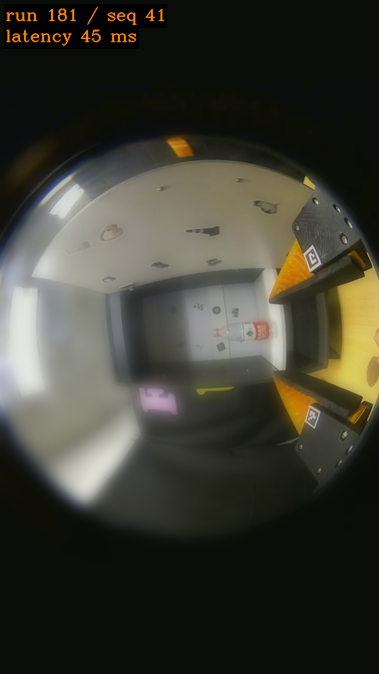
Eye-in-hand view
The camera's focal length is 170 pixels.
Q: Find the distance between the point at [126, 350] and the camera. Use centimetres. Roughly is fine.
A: Somewhere near 56 cm.
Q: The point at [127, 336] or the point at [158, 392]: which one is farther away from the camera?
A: The more distant is the point at [158, 392].
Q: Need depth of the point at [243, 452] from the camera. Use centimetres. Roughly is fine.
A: 96 cm, roughly.
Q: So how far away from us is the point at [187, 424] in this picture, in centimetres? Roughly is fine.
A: Approximately 105 cm.
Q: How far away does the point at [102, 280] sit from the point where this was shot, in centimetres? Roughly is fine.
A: Looks like 40 cm.
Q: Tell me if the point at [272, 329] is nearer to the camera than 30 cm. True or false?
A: false
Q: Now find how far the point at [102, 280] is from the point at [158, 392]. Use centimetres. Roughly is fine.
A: Straight line: 87 cm.
